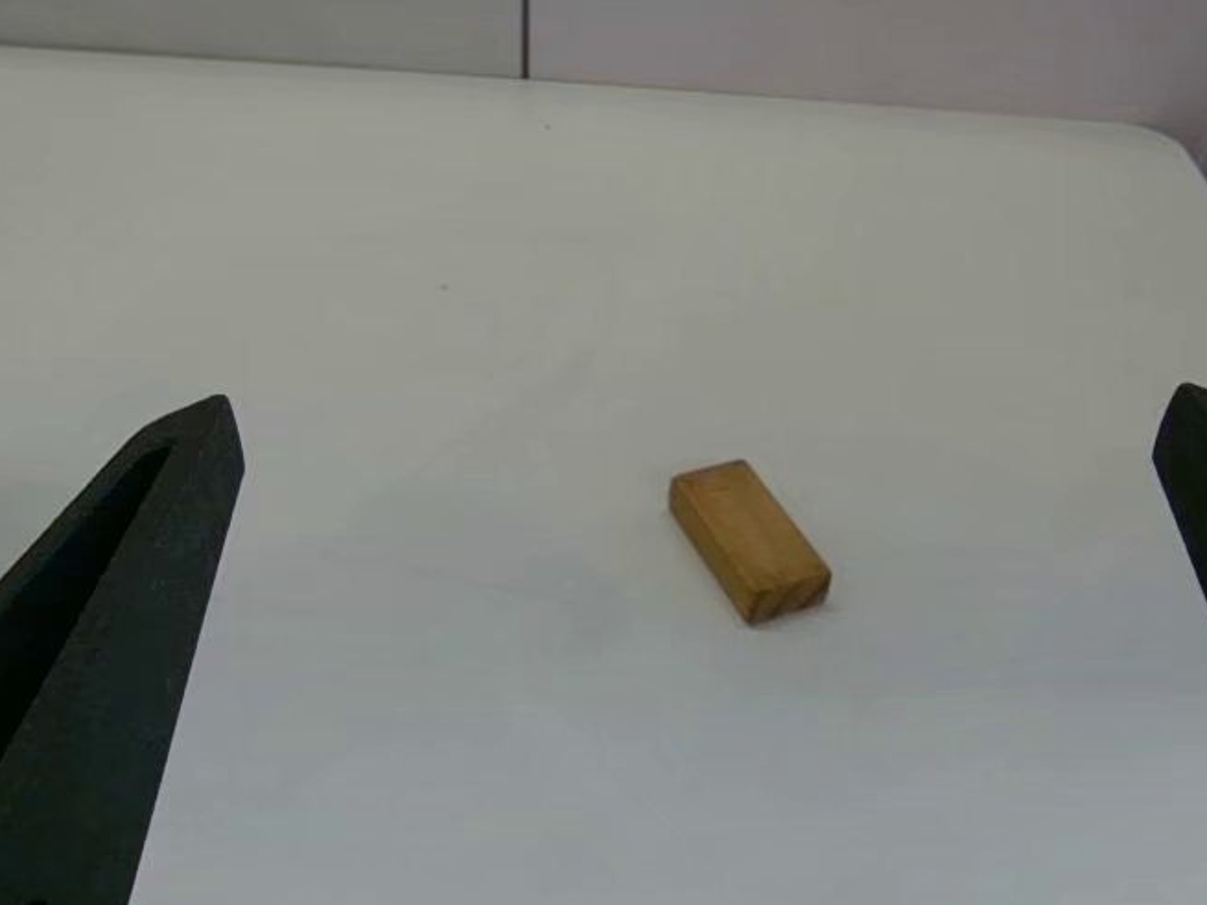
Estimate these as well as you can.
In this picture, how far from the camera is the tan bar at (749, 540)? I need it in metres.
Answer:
0.369 metres
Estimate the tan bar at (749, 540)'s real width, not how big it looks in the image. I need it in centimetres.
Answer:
3.2 centimetres
